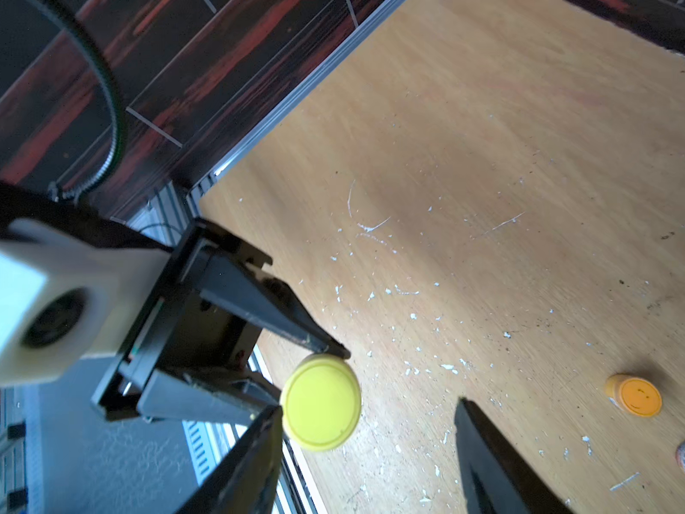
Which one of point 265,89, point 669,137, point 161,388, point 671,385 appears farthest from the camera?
point 265,89

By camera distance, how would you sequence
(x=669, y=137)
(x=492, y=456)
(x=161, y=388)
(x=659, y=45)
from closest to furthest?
1. (x=492, y=456)
2. (x=161, y=388)
3. (x=669, y=137)
4. (x=659, y=45)

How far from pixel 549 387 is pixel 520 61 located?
0.434 meters

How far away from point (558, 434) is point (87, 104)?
82.8cm

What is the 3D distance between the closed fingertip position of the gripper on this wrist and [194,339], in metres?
0.104

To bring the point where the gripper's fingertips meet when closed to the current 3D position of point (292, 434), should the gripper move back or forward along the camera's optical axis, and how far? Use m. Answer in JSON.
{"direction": "forward", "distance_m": 0.020}

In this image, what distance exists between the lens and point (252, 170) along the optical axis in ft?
1.969

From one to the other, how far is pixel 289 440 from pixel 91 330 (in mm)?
393

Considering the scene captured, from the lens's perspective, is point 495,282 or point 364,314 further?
point 364,314

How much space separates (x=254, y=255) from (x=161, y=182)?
63.6 centimetres

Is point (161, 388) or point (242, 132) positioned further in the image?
point (242, 132)

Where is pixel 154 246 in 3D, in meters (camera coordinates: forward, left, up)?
(0.174, 0.108, 0.006)

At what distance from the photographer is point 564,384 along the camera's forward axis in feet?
1.000

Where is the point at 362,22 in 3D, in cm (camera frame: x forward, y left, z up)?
(64.7, -4.9, 49.6)

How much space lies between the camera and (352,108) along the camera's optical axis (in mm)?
533

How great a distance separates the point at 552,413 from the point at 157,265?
1.286ft

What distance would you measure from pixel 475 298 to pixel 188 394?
0.334 meters

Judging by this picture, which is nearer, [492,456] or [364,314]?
[492,456]

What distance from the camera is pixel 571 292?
322 millimetres

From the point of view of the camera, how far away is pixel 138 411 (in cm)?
15.3

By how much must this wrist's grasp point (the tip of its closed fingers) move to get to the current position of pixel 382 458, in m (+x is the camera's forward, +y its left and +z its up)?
(0.269, -0.046, -0.189)

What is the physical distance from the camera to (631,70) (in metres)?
0.354

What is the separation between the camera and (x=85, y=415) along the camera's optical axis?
601 mm

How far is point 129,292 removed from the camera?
0.137 meters

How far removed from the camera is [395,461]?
1.172 ft

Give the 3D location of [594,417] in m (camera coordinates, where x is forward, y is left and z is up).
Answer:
(0.288, -0.268, -0.159)

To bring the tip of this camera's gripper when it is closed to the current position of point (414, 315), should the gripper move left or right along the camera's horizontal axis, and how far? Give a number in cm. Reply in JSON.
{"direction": "right", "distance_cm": 9.4}
